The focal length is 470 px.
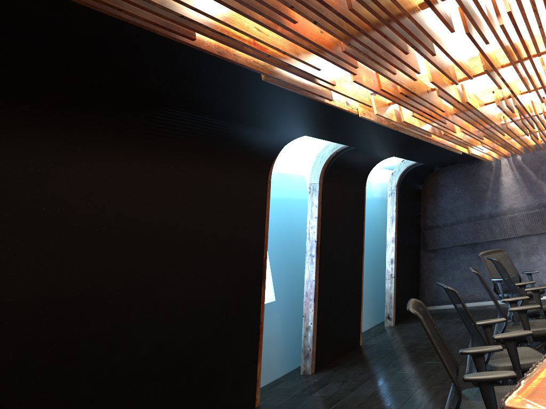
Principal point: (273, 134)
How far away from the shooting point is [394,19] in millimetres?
2777

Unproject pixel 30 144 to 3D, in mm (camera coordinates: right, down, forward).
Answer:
(-1768, 74, 3412)

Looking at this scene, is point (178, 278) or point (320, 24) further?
point (178, 278)

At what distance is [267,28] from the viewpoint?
2.65 metres

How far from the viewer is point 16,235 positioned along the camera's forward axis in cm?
333

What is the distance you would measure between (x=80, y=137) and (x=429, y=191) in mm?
9009

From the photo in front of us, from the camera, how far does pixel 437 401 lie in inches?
188

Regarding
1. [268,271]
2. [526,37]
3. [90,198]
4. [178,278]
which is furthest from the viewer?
[268,271]

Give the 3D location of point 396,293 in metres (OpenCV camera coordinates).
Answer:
(2.52, 3.26, 9.56)

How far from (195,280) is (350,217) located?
12.1 feet

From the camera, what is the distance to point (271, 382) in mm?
6654

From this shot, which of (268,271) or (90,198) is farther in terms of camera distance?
(268,271)

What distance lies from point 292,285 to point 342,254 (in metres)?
1.01

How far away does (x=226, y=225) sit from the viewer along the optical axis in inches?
206

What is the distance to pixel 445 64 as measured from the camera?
400 centimetres

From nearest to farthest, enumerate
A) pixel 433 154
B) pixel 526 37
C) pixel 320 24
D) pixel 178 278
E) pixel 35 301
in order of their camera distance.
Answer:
pixel 320 24
pixel 35 301
pixel 178 278
pixel 526 37
pixel 433 154

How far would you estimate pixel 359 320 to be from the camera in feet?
26.4

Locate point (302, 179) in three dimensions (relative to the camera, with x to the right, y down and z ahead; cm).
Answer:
(57, 87, 906)

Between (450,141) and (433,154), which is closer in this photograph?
(450,141)

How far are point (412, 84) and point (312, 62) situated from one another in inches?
55.6

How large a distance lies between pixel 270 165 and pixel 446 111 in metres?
2.22

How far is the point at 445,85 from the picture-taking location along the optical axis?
4483mm

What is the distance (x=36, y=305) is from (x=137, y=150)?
1440 millimetres
